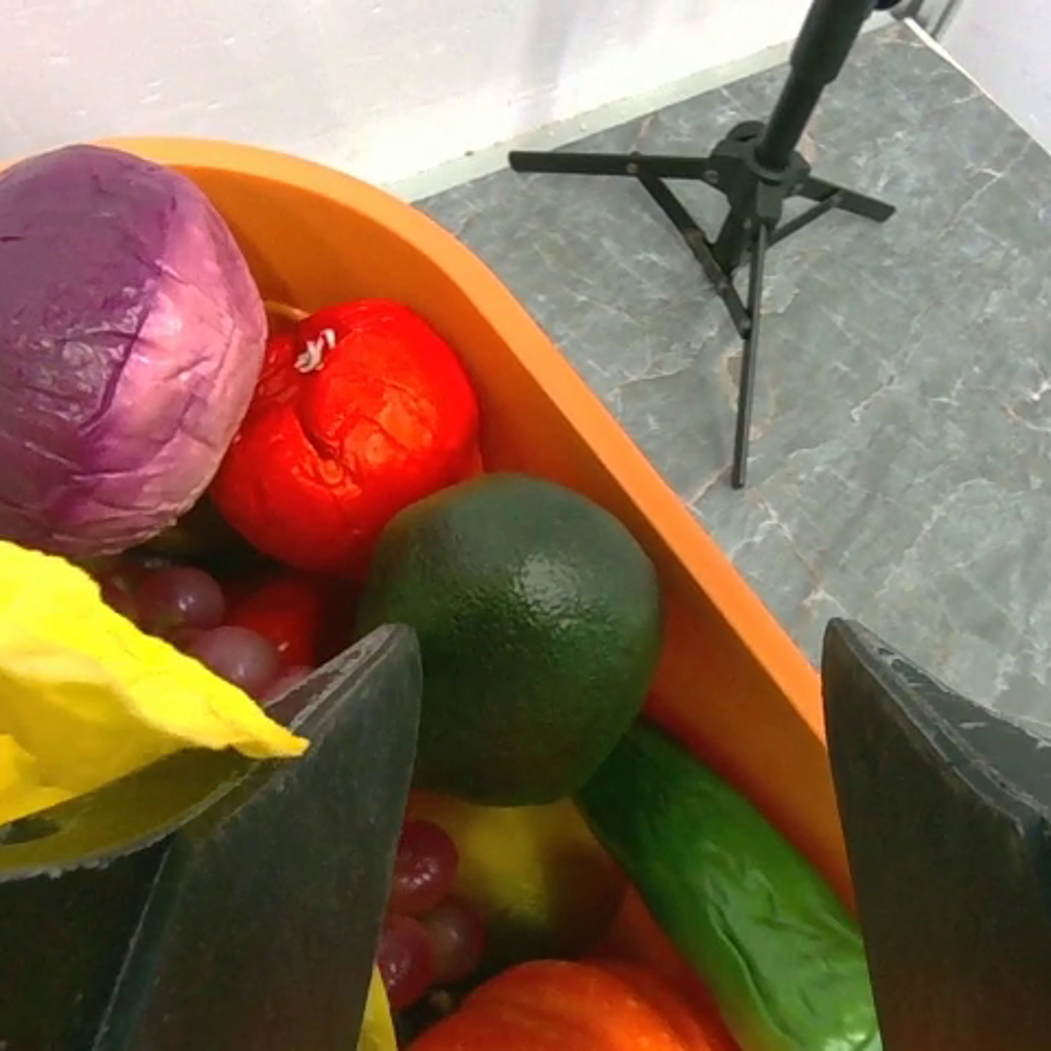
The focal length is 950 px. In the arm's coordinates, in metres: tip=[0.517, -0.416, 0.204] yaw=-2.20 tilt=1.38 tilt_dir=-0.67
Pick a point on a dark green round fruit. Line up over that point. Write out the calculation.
Dark green round fruit: pixel (509, 636)
Going straight down, the gripper lands at: (609, 661)
Offset right in the picture ≈ -0.017 m
Offset up in the picture ≈ 0.001 m
Picture right, in the arm's axes = (cos(yaw), sin(yaw)) = (cos(-2.20), sin(-2.20)) = (-0.589, -0.808)
Picture up, in the arm's axes = (-sin(yaw), cos(yaw)) = (0.808, -0.589)
Move = offset right * picture right + offset up * picture up = -0.017 * (-0.589, -0.808) + 0.001 * (0.808, -0.589) = (0.011, 0.013) m
New position = tip + move = (0.517, -0.416) + (0.011, 0.013) = (0.528, -0.403) m
Distance to move = sqrt(0.011^2 + 0.013^2) = 0.017 m
Already lined up (within 0.02 m)? 0.017 < 0.02, so yes
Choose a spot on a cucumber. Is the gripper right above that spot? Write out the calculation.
Cucumber: pixel (738, 898)
Going straight down, the gripper lands at: (609, 661)
Offset right in the picture ≈ 0.030 m
Offset up in the picture ≈ -0.033 m
Picture right, in the arm's axes = (cos(yaw), sin(yaw)) = (cos(-2.20), sin(-2.20)) = (-0.589, -0.808)
Picture up, in the arm's axes = (-sin(yaw), cos(yaw)) = (0.808, -0.589)
Move = offset right * picture right + offset up * picture up = 0.030 * (-0.589, -0.808) + (-0.033) * (0.808, -0.589) = (-0.044, -0.005) m
New position = tip + move = (0.517, -0.416) + (-0.044, -0.005) = (0.473, -0.421) m
Distance to move = sqrt((-0.044)^2 + (-0.005)^2) = 0.044 m
Lined up (within 0.02 m)? 0.044 >= 0.02, so no
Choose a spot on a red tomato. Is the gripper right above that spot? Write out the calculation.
Red tomato: pixel (342, 425)
Going straight down, the gripper lands at: (609, 661)
Offset right in the picture ≈ -0.050 m
Offset up in the picture ≈ 0.049 m
Picture right, in the arm's axes = (cos(yaw), sin(yaw)) = (cos(-2.20), sin(-2.20)) = (-0.589, -0.808)
Picture up, in the arm's axes = (-sin(yaw), cos(yaw)) = (0.808, -0.589)
Move = offset right * picture right + offset up * picture up = -0.050 * (-0.589, -0.808) + 0.049 * (0.808, -0.589) = (0.069, 0.012) m
New position = tip + move = (0.517, -0.416) + (0.069, 0.012) = (0.586, -0.404) m
Distance to move = sqrt(0.069^2 + 0.012^2) = 0.070 m
Lined up (within 0.02 m)? 0.070 >= 0.02, so no
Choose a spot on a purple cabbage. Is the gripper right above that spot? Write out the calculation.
Purple cabbage: pixel (60, 340)
Going straight down, the gripper lands at: (609, 661)
Offset right in the picture ≈ -0.086 m
Offset up in the picture ≈ 0.037 m
Picture right, in the arm's axes = (cos(yaw), sin(yaw)) = (cos(-2.20), sin(-2.20)) = (-0.589, -0.808)
Picture up, in the arm's axes = (-sin(yaw), cos(yaw)) = (0.808, -0.589)
Move = offset right * picture right + offset up * picture up = -0.086 * (-0.589, -0.808) + 0.037 * (0.808, -0.589) = (0.081, 0.048) m
New position = tip + move = (0.517, -0.416) + (0.081, 0.048) = (0.598, -0.368) m
Distance to move = sqrt(0.081^2 + 0.048^2) = 0.094 m
Lined up (within 0.02 m)? 0.094 >= 0.02, so no
